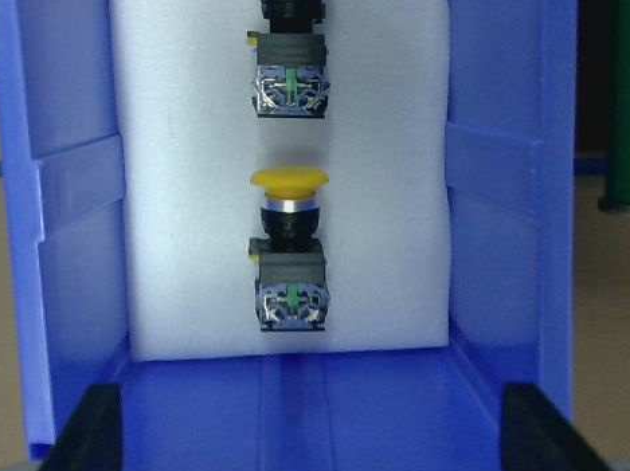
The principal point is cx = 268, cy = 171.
<question>vector from the fingertips to the yellow mushroom-cap button, camera axes (x right, y down, z forward), in cm?</question>
<answer>(-0.4, -5.2, 11.4)</answer>
